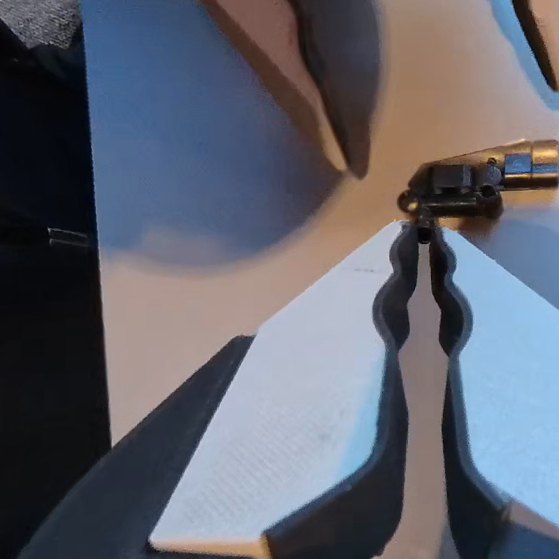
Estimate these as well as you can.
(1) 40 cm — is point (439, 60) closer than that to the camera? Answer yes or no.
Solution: Yes.
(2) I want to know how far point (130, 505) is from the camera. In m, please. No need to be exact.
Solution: Looks like 0.07 m.
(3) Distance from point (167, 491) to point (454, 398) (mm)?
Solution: 41 mm or so.
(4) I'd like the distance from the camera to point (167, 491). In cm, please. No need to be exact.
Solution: 8 cm, roughly.
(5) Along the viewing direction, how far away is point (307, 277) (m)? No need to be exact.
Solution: Roughly 0.19 m from the viewpoint.
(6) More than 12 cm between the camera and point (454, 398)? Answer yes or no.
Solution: No.
